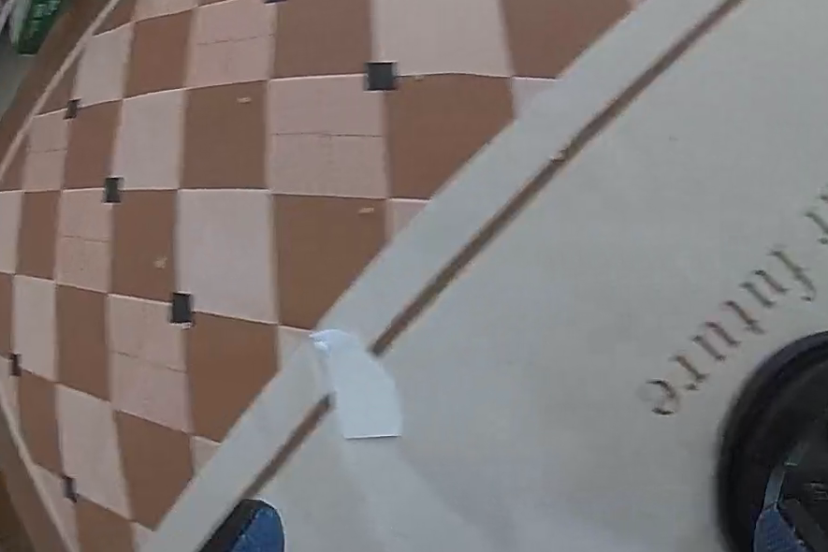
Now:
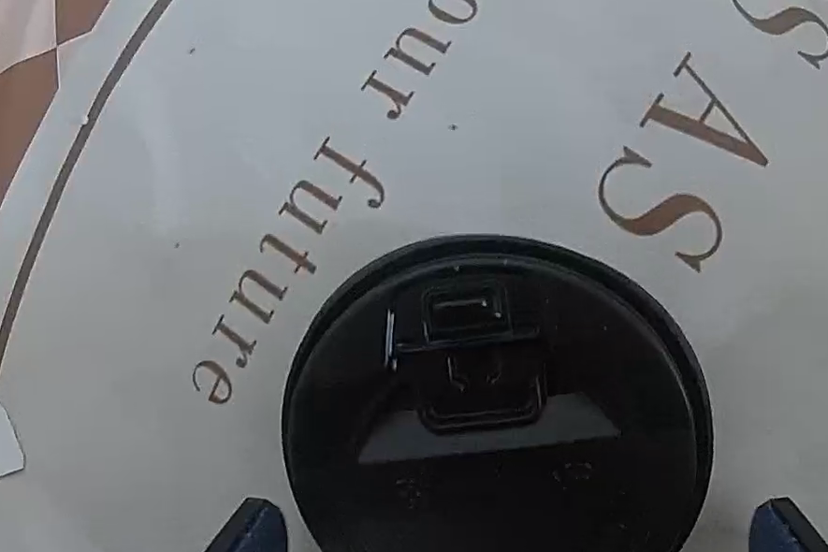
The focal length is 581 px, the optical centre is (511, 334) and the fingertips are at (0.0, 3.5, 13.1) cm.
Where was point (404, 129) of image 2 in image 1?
out of view
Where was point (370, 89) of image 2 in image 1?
[808, 218]
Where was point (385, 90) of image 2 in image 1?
[819, 222]
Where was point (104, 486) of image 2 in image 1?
[505, 466]
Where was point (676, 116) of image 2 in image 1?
out of view
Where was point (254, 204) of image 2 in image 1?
[716, 274]
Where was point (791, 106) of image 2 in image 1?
out of view
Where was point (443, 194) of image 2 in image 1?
out of view
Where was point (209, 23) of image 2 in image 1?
[682, 122]
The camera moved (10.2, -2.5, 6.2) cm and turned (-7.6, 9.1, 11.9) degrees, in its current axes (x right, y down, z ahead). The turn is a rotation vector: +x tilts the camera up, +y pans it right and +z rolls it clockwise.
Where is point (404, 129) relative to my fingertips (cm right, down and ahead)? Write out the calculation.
Same point in image 1: out of view, so can't triangulate
Estimated depth ≈ 13.9 cm
Right of the camera ≈ -2.7 cm
Down from the camera ≈ -5.2 cm
Offset = (right, down, depth) - fingertips = (-2.7, -5.2, 13.9) - (0.0, 3.5, 13.1) = (-2.7, -8.7, 0.8) cm
Between the fingers? no
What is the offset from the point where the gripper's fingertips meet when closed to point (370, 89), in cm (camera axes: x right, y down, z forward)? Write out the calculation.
Same point in image 1: (808, 218)
Lens distortion: too large to triangulate
Estimated depth ≈ 13.7 cm
Right of the camera ≈ -3.7 cm
Down from the camera ≈ -6.3 cm
Offset = (right, down, depth) - fingertips = (-3.7, -6.3, 13.7) - (0.0, 3.5, 13.1) = (-3.7, -9.8, 0.6) cm
Between the fingers? no
